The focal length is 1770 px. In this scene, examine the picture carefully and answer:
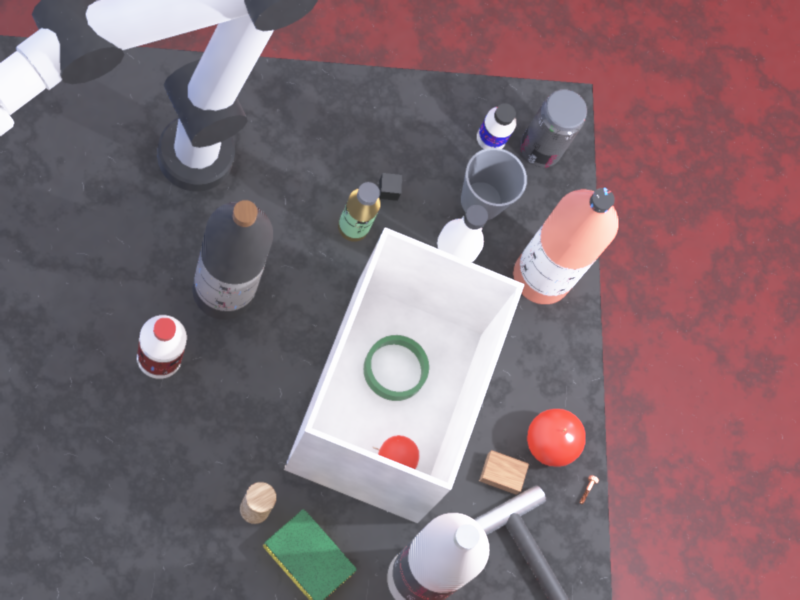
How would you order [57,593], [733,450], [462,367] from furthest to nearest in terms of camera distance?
1. [733,450]
2. [462,367]
3. [57,593]

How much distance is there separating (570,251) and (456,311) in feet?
0.680

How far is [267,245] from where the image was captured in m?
2.286

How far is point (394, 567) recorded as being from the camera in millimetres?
2375

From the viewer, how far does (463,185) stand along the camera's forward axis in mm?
2575

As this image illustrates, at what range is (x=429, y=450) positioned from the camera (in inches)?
97.94

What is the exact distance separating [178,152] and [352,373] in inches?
15.69

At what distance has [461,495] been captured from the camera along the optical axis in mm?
2479

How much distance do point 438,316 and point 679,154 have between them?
3.931ft

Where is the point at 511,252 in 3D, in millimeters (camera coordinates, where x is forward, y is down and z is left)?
(2610, -70, -165)

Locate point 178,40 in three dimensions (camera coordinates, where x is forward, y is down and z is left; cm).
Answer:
(346.2, -50.8, 43.4)

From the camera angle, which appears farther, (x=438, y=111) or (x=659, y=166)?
(x=659, y=166)

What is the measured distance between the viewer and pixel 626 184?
354.2cm

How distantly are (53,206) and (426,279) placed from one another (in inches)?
21.29

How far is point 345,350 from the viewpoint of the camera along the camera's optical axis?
2511 mm

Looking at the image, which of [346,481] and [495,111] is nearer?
[346,481]

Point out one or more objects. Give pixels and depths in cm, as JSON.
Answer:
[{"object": "bottle", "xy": [161, 346], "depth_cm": 235.0}]

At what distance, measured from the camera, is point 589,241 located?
7.760 feet
